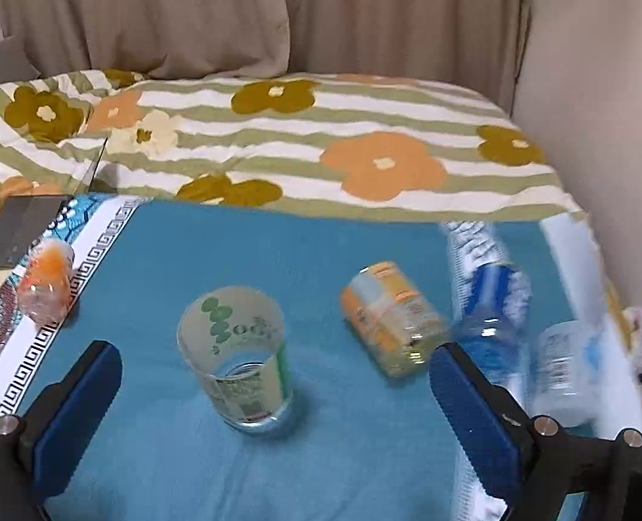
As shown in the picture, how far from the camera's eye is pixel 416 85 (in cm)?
120.4

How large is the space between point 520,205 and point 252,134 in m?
0.70

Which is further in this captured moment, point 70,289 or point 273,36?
point 273,36

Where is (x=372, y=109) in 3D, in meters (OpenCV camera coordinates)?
(0.161, -0.442, 1.030)

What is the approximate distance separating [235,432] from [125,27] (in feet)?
5.41

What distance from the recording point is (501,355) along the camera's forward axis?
0.26 m

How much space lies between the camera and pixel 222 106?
1.06 metres

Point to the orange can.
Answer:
(391, 321)

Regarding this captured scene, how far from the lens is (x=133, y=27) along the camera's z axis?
3.953 feet

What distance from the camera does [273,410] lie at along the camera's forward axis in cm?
24.0

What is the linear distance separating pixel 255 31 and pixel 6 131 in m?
0.98

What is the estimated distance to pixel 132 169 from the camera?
33.50 inches

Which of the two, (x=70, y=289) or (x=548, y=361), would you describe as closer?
(x=548, y=361)

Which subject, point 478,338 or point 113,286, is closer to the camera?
point 478,338

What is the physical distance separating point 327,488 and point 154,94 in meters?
1.29

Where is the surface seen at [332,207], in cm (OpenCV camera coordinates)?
(2.4, -10.6, 74.5)

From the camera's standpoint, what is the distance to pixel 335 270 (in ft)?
1.26

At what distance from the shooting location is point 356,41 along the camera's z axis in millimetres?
1332

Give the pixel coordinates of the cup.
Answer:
(237, 361)
